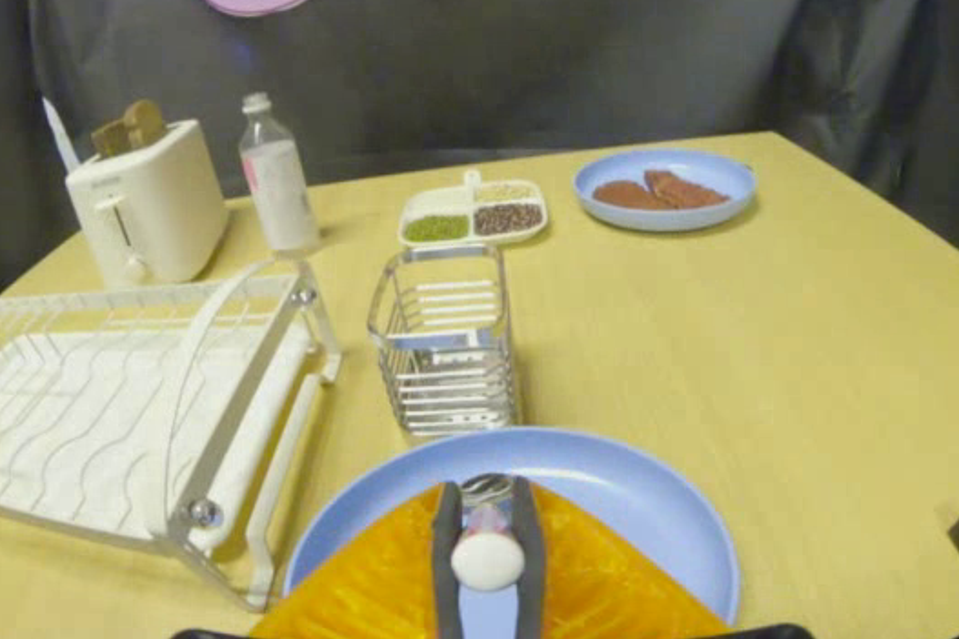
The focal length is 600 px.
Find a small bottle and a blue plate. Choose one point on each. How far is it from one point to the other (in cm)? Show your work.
Small bottle: pixel (268, 146), depth ≈ 58.4 cm
Blue plate: pixel (705, 168), depth ≈ 66.3 cm
Offset across the image ≈ 48.6 cm
Depth offset = 66.3 − 58.4 = 7.9 cm
Distance = √(offset across the image² + depth offset²) = √(48.6² + 7.9²) = 49.2 cm
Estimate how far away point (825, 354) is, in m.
0.375
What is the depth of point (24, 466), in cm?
32.6
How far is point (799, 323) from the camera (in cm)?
41.3
